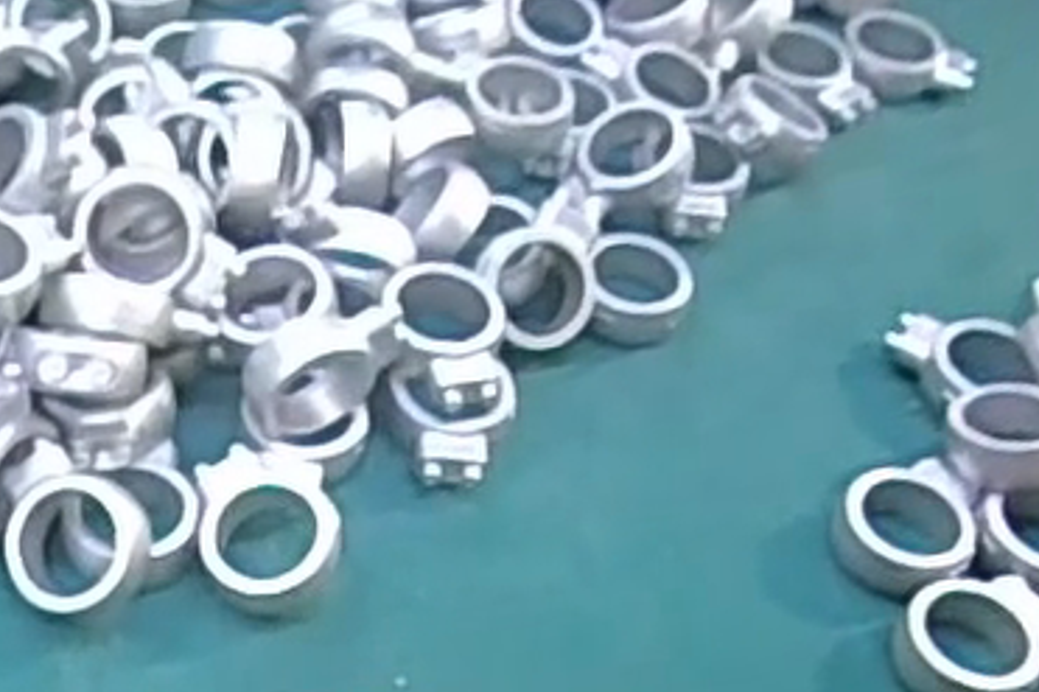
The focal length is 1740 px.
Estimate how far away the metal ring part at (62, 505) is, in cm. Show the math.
Edges: (2, 545), (150, 545)
Physical span ≈ 2.7 cm
Apparent span = 150 − 2 = 148 px
Distance from the camera = focal length × physical span ÷ apparent span = 1740 × 2.7 ÷ 148 = 31.7 cm
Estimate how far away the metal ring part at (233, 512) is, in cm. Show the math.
Edges: (269, 452), (269, 614)
Physical span ≈ 3.1 cm
Apparent span = 614 − 452 = 162 px
Distance from the camera = focal length × physical span ÷ apparent span = 1740 × 3.1 ÷ 162 = 33.3 cm
